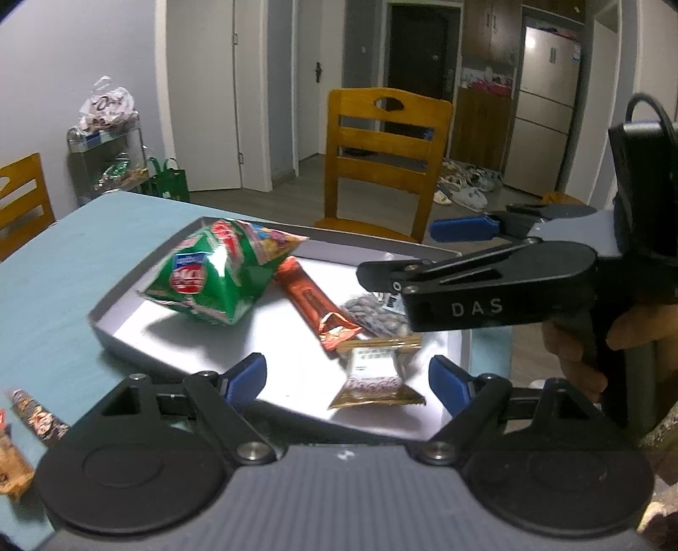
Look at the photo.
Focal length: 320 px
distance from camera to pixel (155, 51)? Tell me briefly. Pixel (155, 51) appears at a camera distance of 110.5 cm.
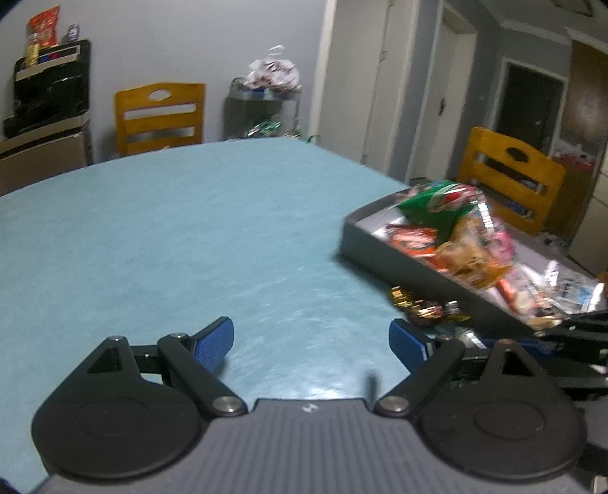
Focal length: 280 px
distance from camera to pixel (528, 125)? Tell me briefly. Pixel (528, 125) appears at a camera distance of 265.2 cm.
